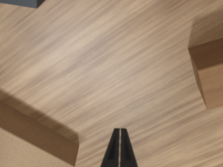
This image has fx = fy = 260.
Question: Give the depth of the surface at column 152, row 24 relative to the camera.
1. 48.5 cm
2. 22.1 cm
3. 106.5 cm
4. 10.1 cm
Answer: 2

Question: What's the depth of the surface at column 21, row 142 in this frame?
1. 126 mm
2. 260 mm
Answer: 2

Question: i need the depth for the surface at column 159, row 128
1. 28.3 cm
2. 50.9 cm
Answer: 1

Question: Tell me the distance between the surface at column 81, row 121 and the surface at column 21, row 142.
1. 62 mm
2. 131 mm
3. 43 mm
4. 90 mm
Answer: 1

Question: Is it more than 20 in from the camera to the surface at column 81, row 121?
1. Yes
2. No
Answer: 2

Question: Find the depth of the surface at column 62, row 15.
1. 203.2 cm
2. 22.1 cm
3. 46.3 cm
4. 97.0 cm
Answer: 2

